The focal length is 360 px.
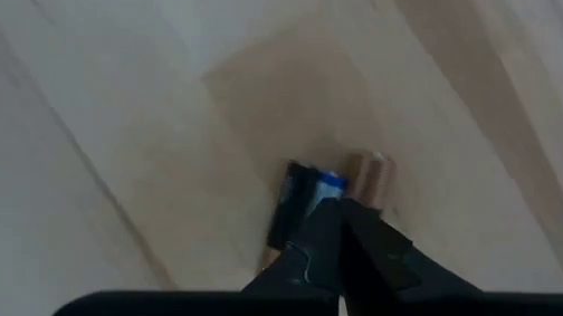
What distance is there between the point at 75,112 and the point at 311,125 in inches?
3.09

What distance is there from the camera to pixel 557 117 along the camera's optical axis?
0.406 feet

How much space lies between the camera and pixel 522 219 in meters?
0.130

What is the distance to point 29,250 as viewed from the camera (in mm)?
131

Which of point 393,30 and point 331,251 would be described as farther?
point 393,30

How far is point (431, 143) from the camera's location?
12.5 cm

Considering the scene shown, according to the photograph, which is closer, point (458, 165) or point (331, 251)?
point (331, 251)

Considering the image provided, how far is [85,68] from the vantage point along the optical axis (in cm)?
12.1

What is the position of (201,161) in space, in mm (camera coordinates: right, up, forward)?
(-27, -1, 126)

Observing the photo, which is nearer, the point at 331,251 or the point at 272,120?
the point at 331,251

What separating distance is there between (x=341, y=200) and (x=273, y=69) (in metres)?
0.050

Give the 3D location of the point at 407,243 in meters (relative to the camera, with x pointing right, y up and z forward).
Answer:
(0.026, -0.018, 0.073)

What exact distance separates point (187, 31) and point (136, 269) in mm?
84

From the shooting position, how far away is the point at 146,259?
13.2cm

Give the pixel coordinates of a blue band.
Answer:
(331,180)

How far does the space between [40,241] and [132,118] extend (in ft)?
0.179

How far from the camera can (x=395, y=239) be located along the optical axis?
7.5 cm

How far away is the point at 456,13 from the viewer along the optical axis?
0.118 metres
